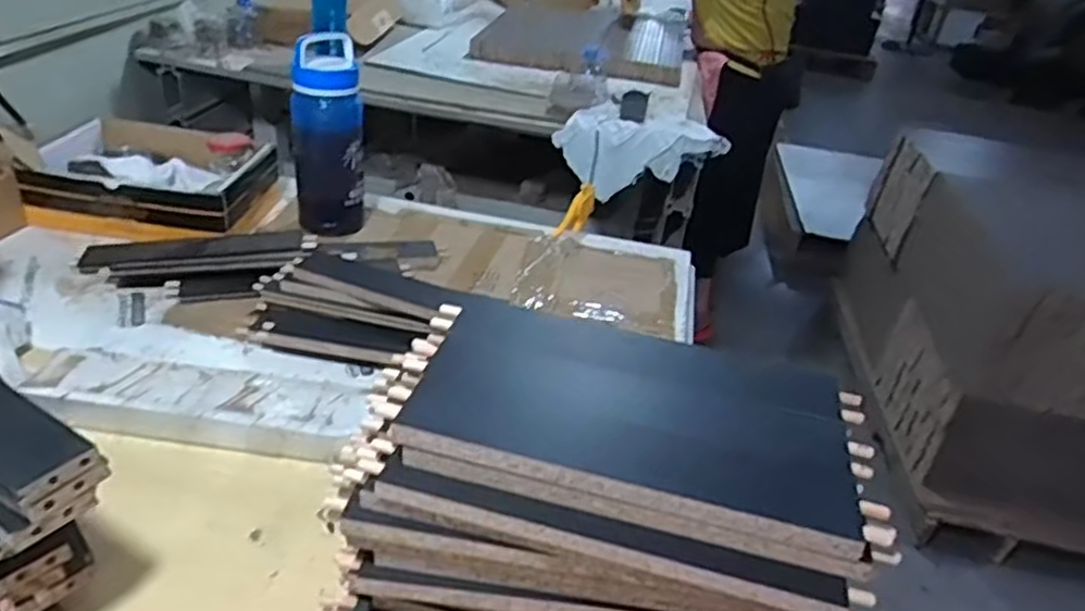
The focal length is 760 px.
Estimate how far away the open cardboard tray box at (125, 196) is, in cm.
118.3
